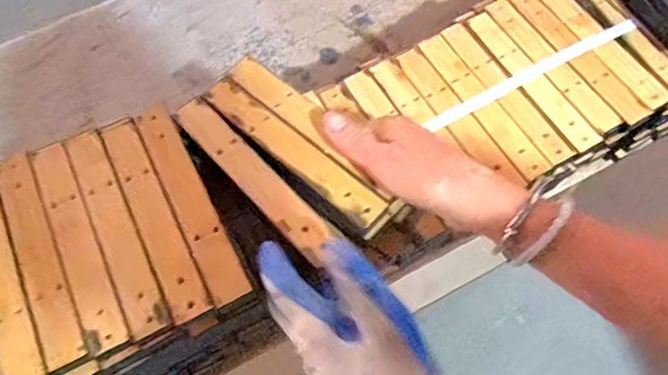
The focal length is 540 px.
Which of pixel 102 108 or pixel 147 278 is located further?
pixel 102 108

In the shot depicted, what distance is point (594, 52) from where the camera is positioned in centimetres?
54.1

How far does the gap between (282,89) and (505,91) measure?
8.76 inches

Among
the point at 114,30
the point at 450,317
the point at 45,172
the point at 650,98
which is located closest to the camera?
the point at 45,172

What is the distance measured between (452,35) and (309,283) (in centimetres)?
32.8

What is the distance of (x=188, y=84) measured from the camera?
0.74 metres

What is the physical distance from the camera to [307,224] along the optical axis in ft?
1.31

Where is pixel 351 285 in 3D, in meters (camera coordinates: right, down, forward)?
(0.010, 0.058, 0.316)

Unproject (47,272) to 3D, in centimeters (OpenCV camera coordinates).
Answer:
(-20.8, 6.1, 39.2)

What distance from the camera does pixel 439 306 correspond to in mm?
1399

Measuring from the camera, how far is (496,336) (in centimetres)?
136.6

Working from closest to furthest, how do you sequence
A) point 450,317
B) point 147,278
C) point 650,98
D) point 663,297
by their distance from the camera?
1. point 663,297
2. point 147,278
3. point 650,98
4. point 450,317

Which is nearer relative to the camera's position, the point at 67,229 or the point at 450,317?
the point at 67,229

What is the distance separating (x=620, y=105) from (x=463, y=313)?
0.97 m

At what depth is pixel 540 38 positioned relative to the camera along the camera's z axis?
0.55 meters

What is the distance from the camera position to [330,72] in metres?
0.74

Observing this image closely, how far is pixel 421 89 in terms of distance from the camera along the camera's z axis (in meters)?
0.53

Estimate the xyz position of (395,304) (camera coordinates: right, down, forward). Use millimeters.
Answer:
(36, 68, 315)

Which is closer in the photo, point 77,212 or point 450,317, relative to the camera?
point 77,212

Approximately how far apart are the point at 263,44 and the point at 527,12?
367 mm

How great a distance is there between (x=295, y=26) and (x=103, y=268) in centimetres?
50.4

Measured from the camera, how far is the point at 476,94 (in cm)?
52.9

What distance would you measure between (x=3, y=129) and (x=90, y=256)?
0.46m
